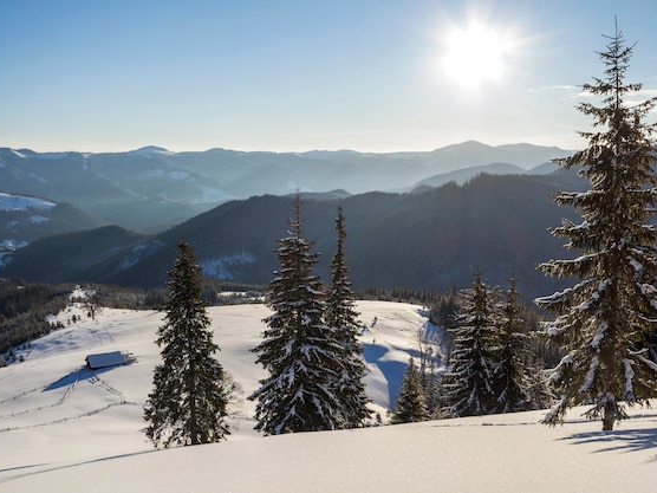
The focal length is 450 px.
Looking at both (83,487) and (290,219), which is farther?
(290,219)

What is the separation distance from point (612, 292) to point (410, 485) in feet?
29.3

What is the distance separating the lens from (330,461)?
8.98m

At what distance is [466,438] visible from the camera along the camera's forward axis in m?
10.8

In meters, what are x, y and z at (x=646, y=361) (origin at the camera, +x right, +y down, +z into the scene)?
(8.80, 3.18, 12.59)

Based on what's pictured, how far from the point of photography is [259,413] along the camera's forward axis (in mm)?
22456

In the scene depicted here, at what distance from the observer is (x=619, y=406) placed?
487 inches

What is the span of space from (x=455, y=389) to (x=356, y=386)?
6.29m

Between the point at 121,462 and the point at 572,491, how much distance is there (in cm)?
968

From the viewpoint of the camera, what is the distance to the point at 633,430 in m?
10.7

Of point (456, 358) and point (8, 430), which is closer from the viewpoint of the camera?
point (456, 358)

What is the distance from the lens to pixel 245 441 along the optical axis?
12.5 m

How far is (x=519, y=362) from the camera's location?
28.2m

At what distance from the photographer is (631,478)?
248 inches

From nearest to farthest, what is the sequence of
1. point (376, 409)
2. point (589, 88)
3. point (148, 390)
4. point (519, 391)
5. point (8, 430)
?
point (589, 88) < point (519, 391) < point (8, 430) < point (148, 390) < point (376, 409)

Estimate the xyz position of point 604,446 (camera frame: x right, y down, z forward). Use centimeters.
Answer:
(539, 391, 888)

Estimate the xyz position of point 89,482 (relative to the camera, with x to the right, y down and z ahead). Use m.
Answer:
(-4.72, 4.66, 8.72)

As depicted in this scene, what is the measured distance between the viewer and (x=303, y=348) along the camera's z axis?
861 inches

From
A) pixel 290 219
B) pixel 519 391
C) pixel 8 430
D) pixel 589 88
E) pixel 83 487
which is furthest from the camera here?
pixel 8 430

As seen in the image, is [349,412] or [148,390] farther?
[148,390]

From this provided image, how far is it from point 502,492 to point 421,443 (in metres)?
4.34

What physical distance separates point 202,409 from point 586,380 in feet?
64.0

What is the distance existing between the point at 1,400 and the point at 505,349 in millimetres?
61043
